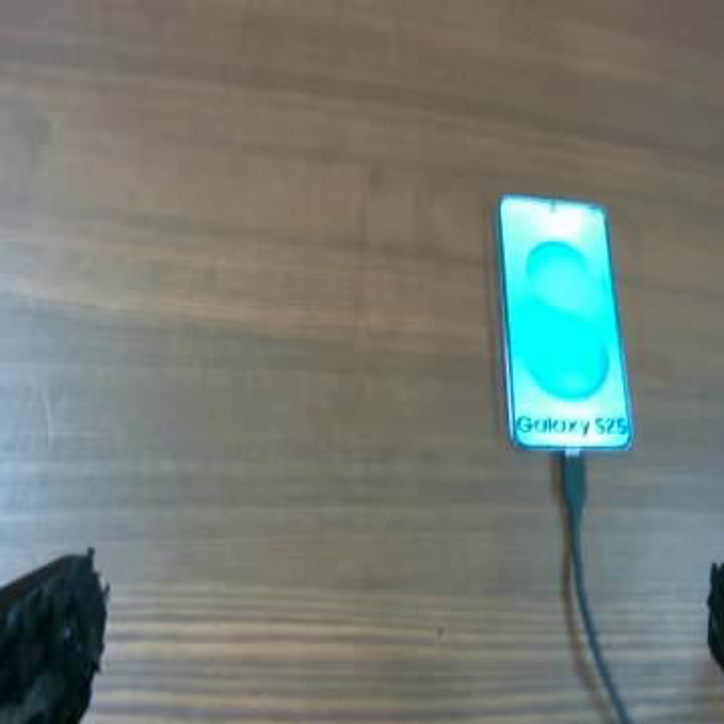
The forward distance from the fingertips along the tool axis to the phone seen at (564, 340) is 0.258 m.
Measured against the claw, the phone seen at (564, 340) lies right.
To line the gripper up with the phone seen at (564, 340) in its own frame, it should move 0.080 m to the right and 0.075 m down.
